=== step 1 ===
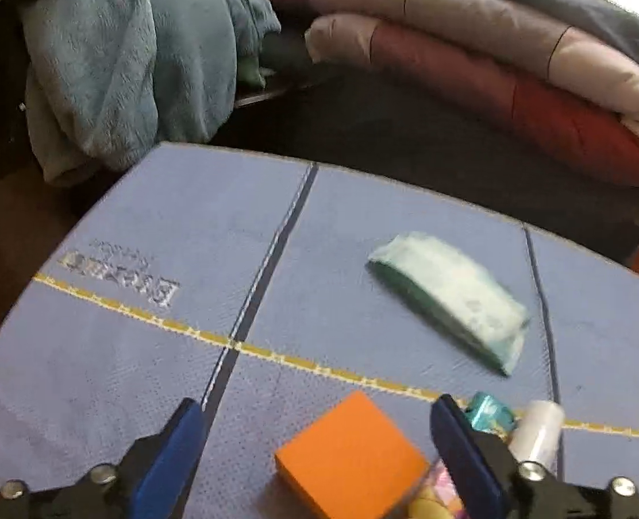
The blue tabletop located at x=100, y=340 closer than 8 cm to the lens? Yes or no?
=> no
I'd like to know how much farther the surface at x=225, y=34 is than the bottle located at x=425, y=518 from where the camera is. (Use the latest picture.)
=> 30.2 cm
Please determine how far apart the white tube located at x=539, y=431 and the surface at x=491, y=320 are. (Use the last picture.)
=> 6.3 cm
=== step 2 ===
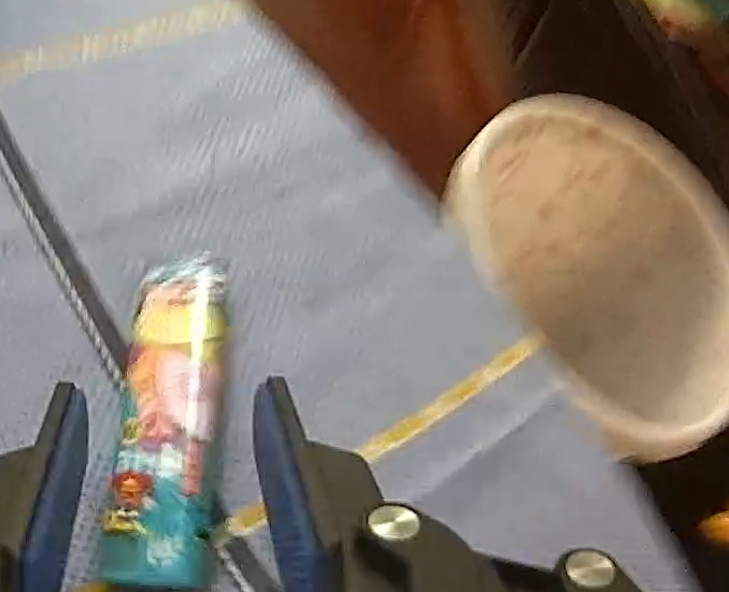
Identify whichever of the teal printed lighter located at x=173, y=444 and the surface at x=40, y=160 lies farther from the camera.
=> the surface at x=40, y=160
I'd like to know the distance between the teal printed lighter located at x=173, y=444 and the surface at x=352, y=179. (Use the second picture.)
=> 10.3 cm
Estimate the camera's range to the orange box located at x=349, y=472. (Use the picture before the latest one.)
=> 8.8 cm
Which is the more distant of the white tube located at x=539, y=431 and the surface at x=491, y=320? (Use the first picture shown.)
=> the surface at x=491, y=320
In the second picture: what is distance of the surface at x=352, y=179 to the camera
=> 20.3 cm
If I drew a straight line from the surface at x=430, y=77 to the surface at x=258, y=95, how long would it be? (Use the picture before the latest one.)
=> 27.5 cm
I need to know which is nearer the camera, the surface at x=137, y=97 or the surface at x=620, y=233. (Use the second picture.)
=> the surface at x=137, y=97
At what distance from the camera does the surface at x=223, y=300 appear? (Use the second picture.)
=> 15.8 cm
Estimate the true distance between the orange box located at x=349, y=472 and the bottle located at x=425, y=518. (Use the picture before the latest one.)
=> 4.3 cm
